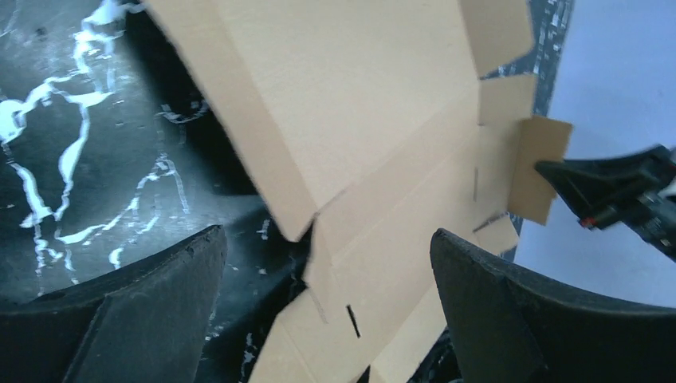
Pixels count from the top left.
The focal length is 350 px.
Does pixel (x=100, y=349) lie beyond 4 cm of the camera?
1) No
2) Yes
2)
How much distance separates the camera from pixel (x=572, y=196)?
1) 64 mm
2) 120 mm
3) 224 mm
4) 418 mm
4)
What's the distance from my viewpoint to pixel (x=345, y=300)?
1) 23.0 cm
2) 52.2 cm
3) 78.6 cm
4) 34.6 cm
4)
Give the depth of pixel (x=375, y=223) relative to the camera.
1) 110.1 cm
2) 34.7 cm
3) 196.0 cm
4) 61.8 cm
2)
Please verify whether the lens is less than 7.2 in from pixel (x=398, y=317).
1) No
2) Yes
1)
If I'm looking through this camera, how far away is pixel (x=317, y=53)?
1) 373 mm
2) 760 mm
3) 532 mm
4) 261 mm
4)
